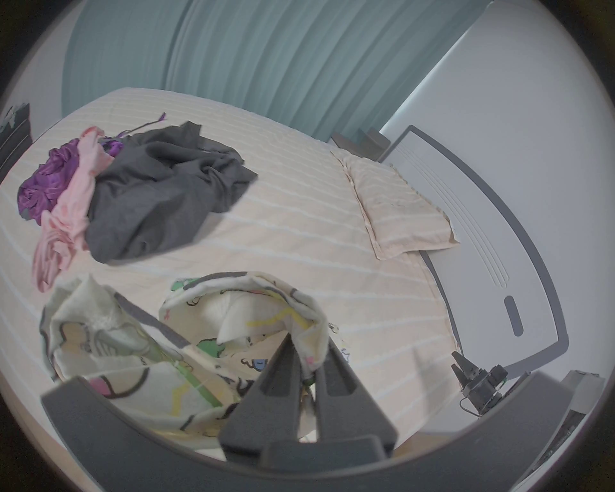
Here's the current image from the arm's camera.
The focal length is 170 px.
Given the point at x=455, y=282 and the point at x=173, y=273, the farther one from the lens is the point at x=455, y=282.
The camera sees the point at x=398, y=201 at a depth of 65.0 cm.
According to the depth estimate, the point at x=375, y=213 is 59.7 cm from the camera.
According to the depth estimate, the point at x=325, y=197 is 57.2 cm from the camera.
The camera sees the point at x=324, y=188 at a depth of 60.6 cm.
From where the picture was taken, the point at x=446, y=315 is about 52.3 cm away.
